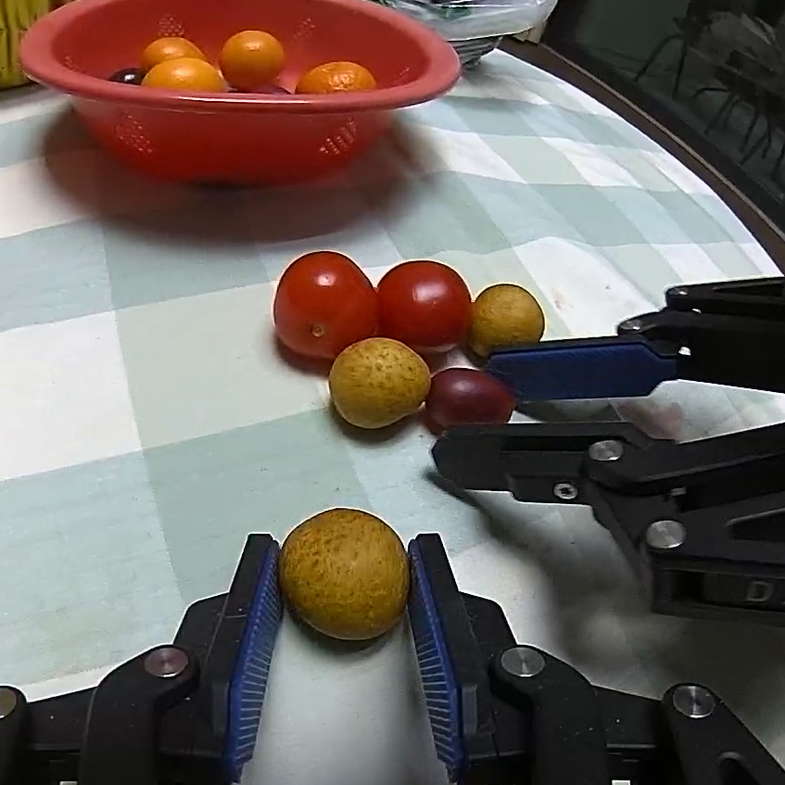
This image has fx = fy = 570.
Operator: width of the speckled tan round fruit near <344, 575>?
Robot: Roughly 1.0 inches
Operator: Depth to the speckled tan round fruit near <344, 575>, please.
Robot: Roughly 4.1 inches
